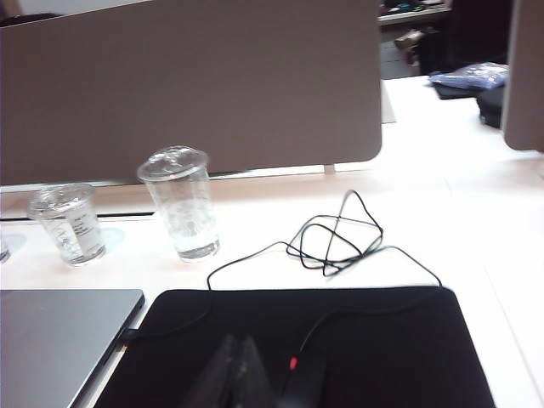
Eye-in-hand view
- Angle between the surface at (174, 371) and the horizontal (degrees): 1
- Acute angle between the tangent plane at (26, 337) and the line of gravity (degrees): 88
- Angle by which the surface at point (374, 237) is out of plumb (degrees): 90
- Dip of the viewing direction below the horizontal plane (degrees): 28
